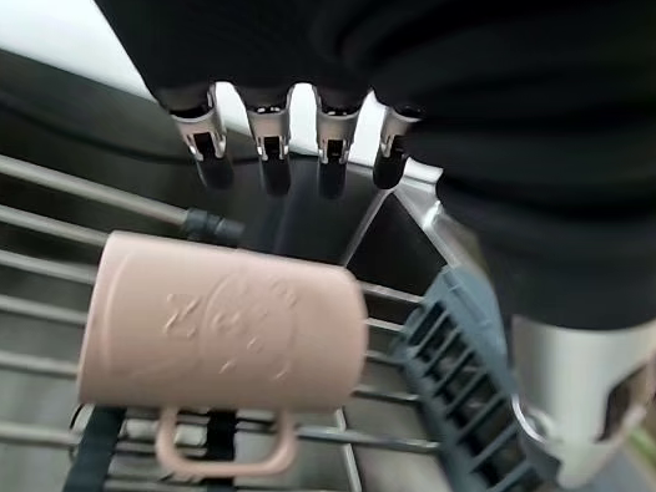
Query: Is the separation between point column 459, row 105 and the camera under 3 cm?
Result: no
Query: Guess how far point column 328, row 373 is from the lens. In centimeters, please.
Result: 18.1
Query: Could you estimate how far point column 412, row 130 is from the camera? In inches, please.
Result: 2.8
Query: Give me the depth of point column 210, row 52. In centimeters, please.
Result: 7.5
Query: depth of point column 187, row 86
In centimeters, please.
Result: 8.7
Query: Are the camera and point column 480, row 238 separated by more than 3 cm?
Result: yes
